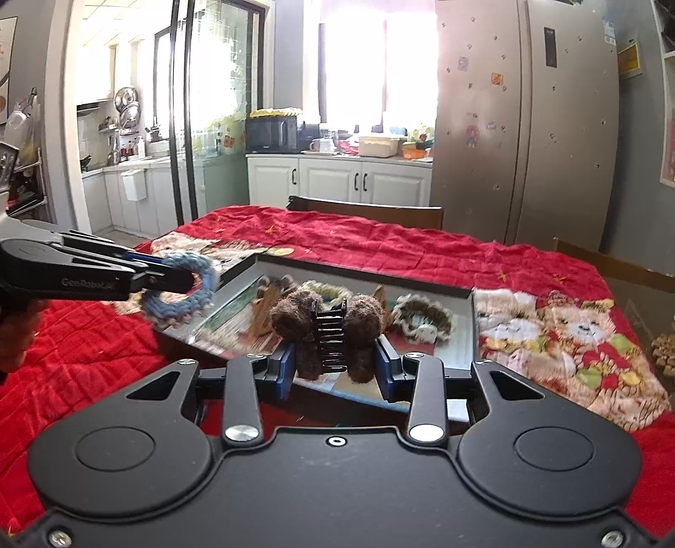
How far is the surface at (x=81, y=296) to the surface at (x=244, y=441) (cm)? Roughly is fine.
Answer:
14
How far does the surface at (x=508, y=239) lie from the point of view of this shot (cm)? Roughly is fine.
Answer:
130
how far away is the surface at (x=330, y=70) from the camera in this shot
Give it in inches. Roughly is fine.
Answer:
83
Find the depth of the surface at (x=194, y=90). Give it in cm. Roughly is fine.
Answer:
170
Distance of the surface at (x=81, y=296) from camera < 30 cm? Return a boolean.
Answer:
True
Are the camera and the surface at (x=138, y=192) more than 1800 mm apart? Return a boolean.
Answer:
True
